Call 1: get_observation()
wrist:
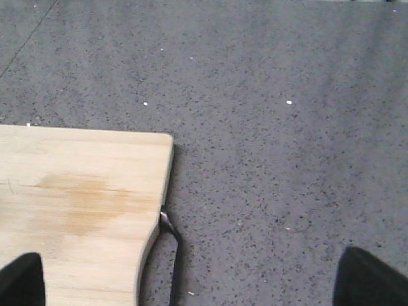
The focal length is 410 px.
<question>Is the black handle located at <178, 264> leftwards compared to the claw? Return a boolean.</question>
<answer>True</answer>
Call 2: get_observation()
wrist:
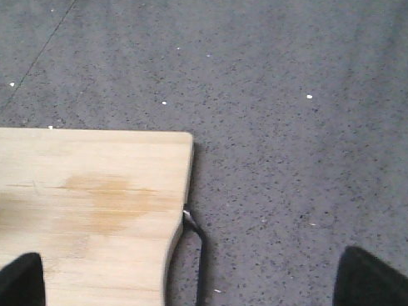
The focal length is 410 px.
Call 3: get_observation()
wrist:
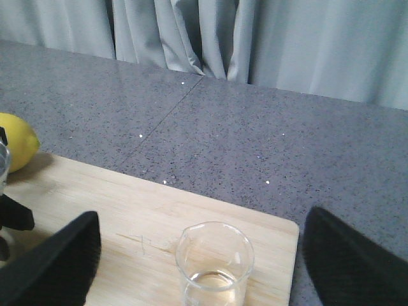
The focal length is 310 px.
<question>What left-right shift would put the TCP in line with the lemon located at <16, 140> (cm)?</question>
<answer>18.5 left</answer>
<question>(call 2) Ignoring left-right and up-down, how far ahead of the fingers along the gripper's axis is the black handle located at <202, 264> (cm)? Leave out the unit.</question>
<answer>15.1</answer>
